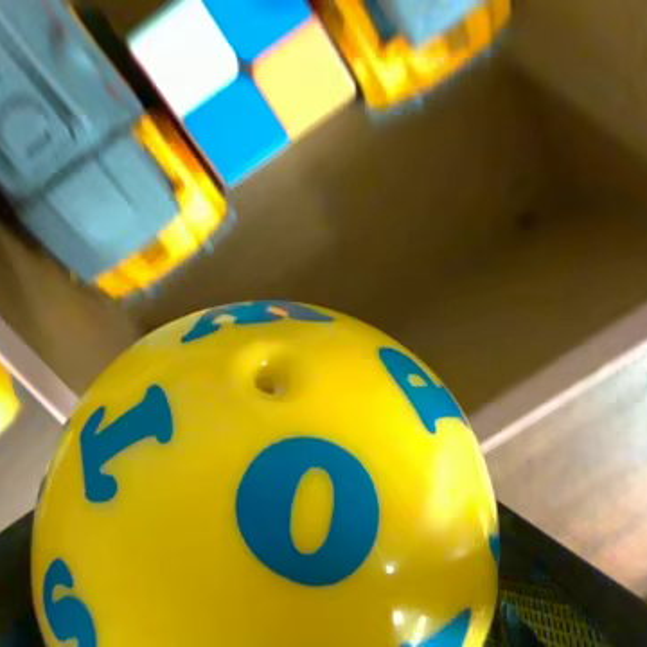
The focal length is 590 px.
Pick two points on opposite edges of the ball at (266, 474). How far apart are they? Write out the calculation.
Physical span: about 5.5 cm
Edge pixels: (47, 474), (487, 474)
Span in the image = 487 - 47 = 440 px
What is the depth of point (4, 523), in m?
0.282
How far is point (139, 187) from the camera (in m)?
0.165
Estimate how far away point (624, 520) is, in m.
0.325
